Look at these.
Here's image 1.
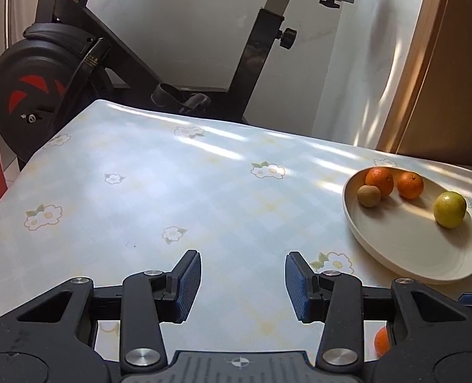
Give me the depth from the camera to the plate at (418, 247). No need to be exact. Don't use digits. Thirty-five centimetres.
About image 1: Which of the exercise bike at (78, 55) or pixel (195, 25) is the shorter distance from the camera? The exercise bike at (78, 55).
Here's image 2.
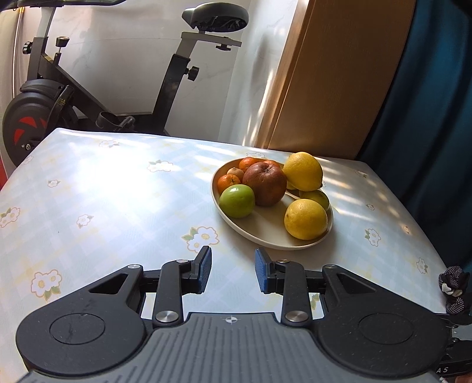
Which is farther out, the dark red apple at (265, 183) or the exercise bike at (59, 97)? The exercise bike.
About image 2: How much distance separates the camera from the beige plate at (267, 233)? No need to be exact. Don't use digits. Thirty centimetres.
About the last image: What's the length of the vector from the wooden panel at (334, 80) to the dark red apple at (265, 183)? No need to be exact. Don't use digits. Thirty-five centimetres.
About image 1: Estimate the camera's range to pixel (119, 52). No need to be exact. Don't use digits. Seventy-eight centimetres.
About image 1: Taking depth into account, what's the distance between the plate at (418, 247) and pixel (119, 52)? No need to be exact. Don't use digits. Eighty centimetres.
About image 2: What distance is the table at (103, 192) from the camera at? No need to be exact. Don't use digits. Twenty-nine centimetres.
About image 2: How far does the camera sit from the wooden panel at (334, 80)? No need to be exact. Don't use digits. Forty-three centimetres.
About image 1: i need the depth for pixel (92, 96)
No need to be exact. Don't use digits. Eighty-three centimetres.
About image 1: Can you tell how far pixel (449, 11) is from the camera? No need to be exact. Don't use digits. Thirty-nine centimetres.
